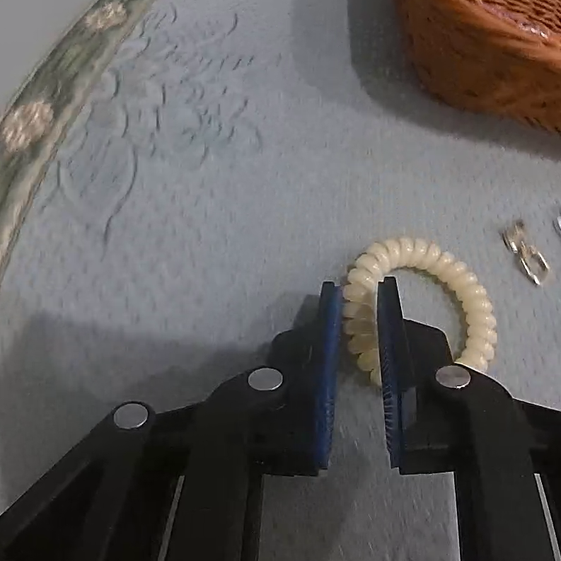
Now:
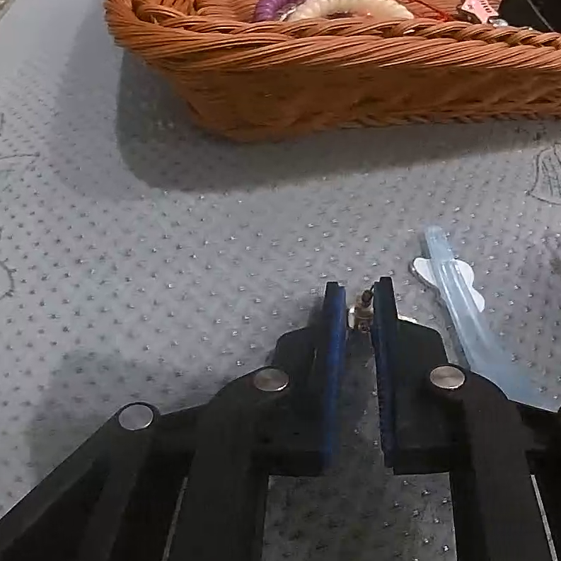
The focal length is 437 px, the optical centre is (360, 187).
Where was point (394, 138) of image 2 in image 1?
[546, 139]
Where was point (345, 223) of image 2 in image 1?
[516, 181]
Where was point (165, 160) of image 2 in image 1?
[394, 97]
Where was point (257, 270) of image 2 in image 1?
[462, 191]
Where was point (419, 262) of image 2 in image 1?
out of view
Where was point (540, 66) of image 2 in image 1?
out of view
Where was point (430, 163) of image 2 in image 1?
out of view
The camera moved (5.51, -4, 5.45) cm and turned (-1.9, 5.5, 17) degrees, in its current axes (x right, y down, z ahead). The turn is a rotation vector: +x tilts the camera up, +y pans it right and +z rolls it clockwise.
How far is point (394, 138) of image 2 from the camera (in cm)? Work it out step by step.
Match in image 1: (546, 139)
Lens distortion: too large to triangulate
Depth by eye ≈ 18.1 cm
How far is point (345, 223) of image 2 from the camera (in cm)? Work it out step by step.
Match in image 1: (516, 181)
Lens distortion: too large to triangulate
Depth by eye ≈ 14.8 cm
